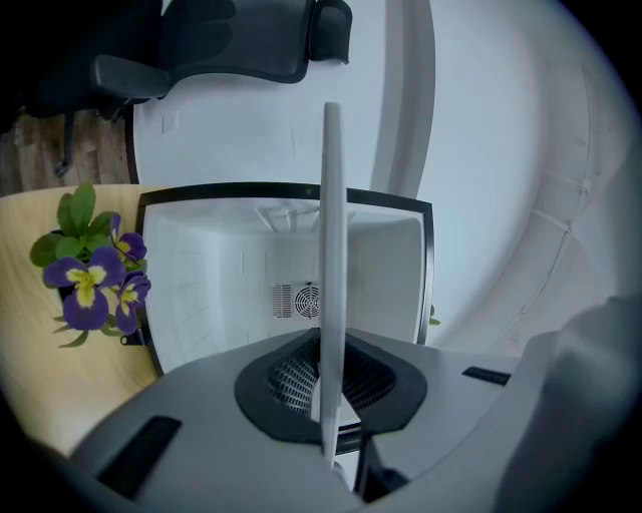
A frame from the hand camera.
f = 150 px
1. how far is the surface at (197, 327) from the surface at (251, 352) in real life
Give it in inches. Return JSON.
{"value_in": 11.3}
2. Measure the surface at (290, 319) to the surface at (203, 176), straight line. Give it in inches. Return JSON.
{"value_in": 25.9}
3. Next, the distance between the surface at (377, 215) and the surface at (442, 149). Give it in inches. Return JSON.
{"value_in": 23.2}
